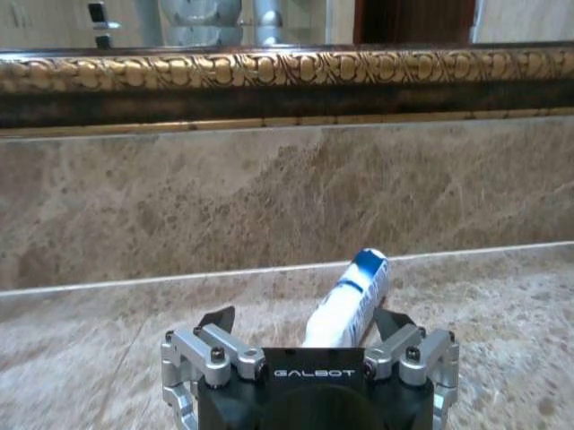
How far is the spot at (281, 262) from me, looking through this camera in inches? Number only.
13.0

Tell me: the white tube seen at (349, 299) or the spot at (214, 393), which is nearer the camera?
spot at (214, 393)

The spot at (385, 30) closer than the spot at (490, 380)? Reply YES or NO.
NO.

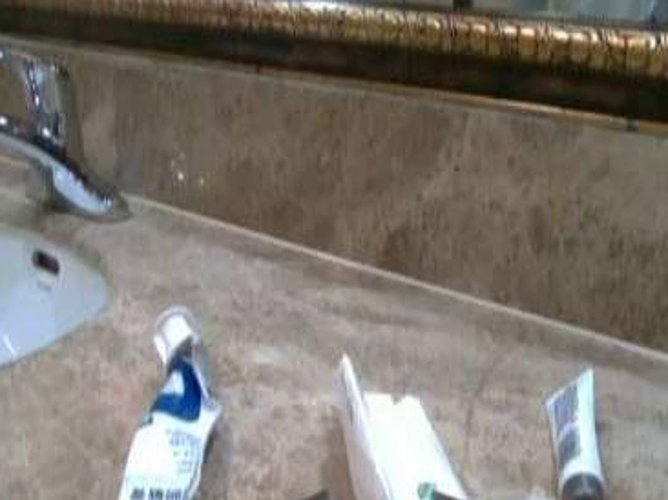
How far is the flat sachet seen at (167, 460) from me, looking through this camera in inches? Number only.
11.4

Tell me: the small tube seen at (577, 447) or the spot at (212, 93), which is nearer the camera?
small tube seen at (577, 447)

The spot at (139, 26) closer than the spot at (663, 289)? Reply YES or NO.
NO.

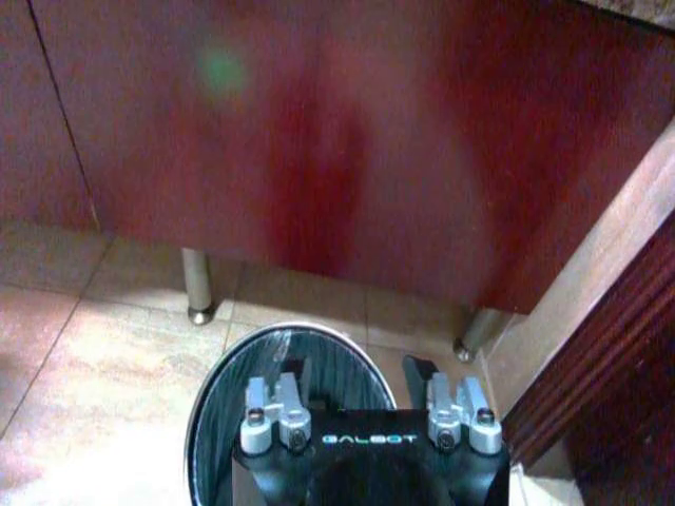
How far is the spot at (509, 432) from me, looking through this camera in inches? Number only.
26.2

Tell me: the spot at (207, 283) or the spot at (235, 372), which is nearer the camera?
spot at (235, 372)

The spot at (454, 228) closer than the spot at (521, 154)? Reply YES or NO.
NO.

